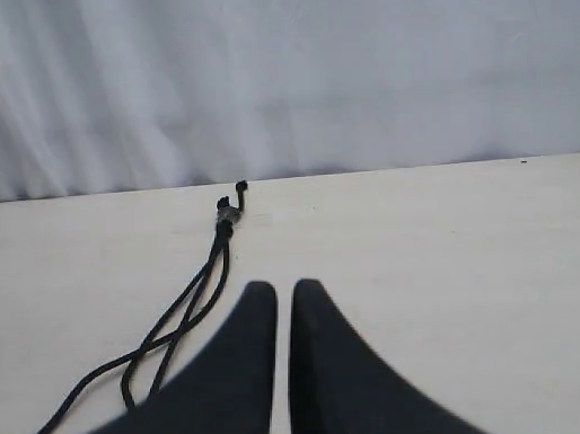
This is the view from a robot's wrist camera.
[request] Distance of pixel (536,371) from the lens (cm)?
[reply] approximately 46 cm
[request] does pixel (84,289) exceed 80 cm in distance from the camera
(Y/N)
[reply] N
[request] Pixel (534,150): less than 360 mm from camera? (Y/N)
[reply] N
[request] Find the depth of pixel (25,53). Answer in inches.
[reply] approximately 30 in
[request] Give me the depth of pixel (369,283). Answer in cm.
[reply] approximately 58 cm
